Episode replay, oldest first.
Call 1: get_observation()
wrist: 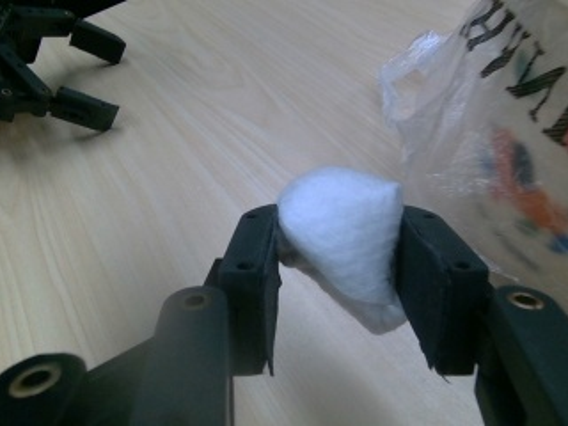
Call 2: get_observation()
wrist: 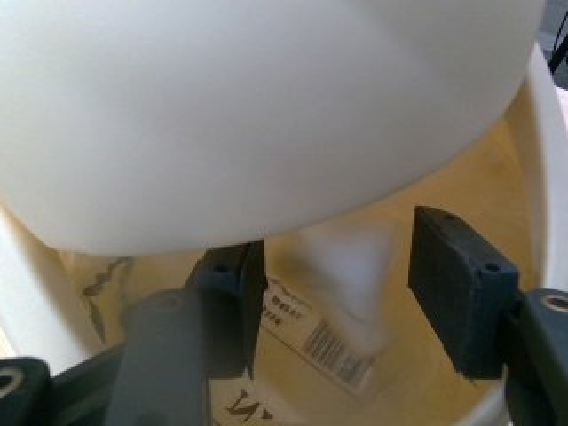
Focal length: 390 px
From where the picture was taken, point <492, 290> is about 6.5 cm away.
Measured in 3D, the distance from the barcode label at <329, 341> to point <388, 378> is 3.5 cm.
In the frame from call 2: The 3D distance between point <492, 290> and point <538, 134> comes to 3.8 cm.
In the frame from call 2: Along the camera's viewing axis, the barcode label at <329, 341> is 20.8 cm out.
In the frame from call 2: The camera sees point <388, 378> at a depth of 19.4 cm.
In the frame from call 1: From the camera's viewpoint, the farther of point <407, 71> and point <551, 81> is point <407, 71>.
